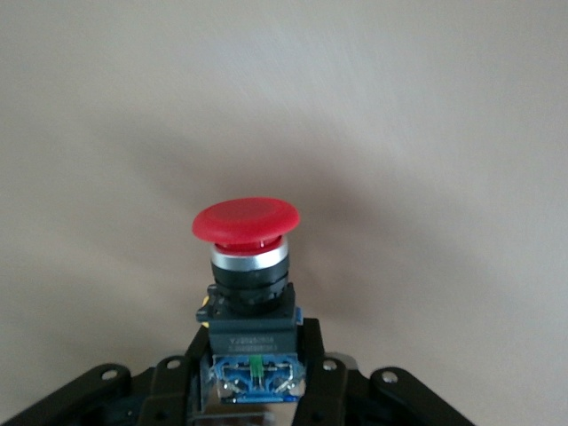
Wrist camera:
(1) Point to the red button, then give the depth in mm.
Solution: x=247, y=219, 130mm
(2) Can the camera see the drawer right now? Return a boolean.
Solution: False
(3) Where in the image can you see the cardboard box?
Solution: This photo doesn't show any cardboard box.
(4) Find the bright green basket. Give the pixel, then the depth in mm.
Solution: I can't answer that: there isn't a bright green basket in the photo.
